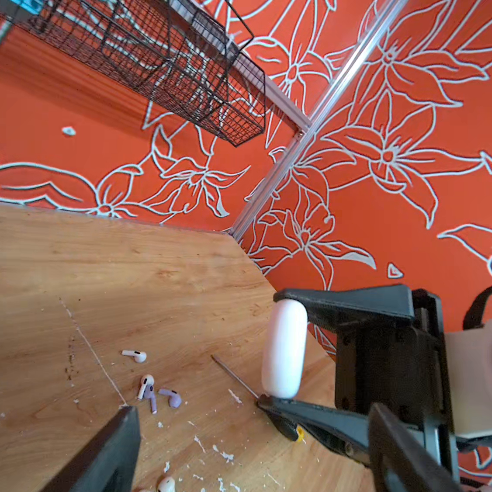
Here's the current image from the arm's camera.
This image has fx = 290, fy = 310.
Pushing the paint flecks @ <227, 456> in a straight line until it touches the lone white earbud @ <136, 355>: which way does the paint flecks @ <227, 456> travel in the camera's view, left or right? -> Left.
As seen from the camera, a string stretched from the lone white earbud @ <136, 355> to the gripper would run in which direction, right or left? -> Right.
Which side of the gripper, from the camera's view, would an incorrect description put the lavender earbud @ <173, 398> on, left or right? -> Right.
